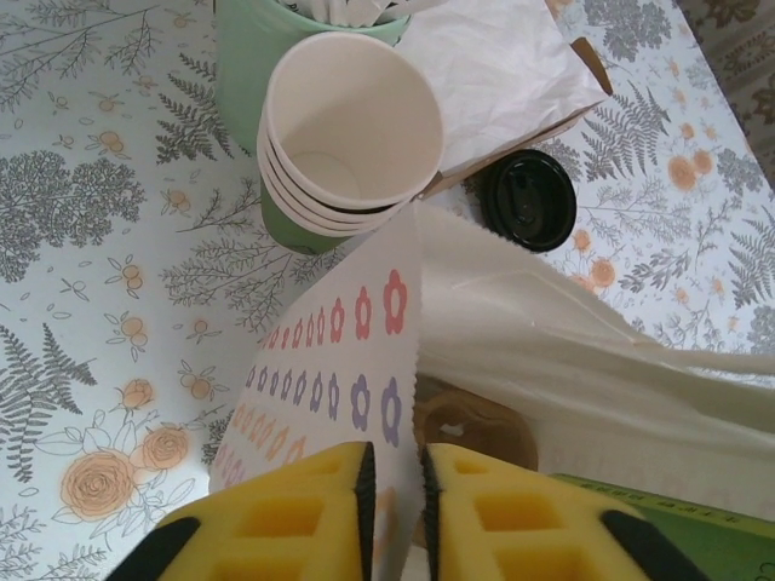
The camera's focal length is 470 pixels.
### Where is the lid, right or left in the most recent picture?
right

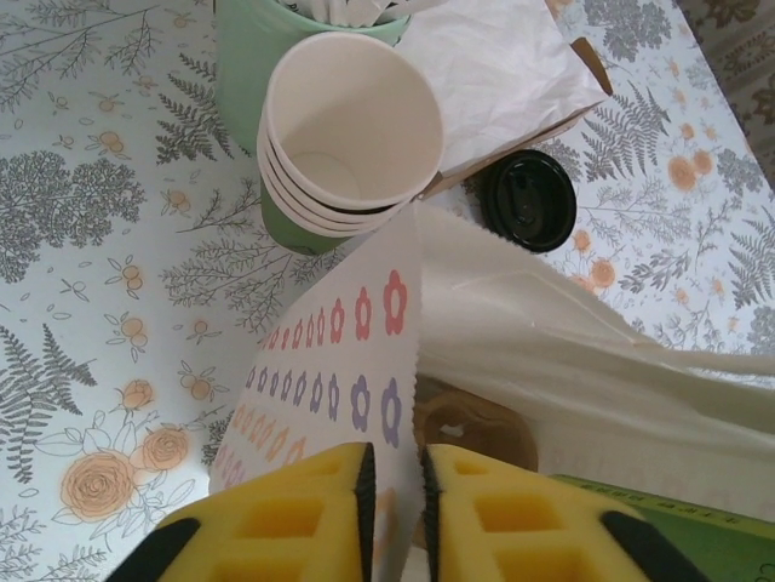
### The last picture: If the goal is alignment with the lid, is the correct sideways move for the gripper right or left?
right

